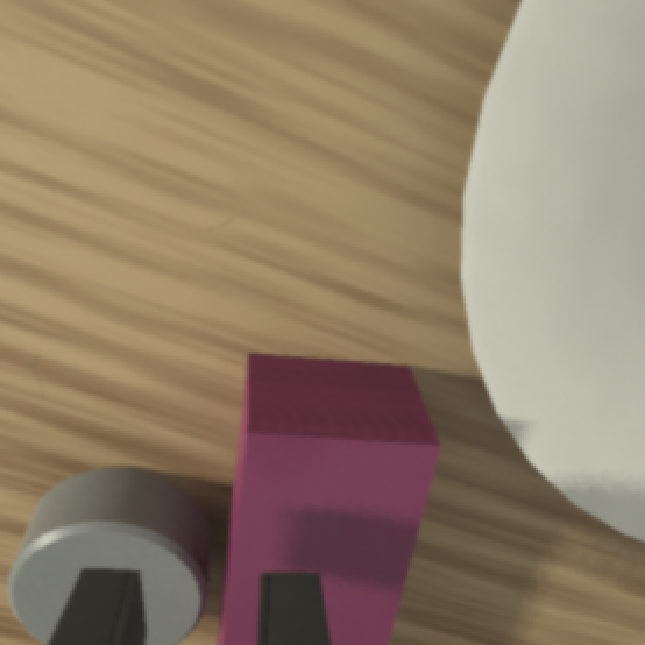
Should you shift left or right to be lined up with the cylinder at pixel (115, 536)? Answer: left
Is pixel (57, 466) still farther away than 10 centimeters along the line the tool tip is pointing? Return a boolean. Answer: False
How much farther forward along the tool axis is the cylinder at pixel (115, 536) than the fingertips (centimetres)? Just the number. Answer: 2.9
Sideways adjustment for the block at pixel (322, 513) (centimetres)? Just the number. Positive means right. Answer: +2.1
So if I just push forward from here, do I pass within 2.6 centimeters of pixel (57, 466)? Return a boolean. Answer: False
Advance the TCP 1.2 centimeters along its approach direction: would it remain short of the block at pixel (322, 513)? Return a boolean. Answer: True
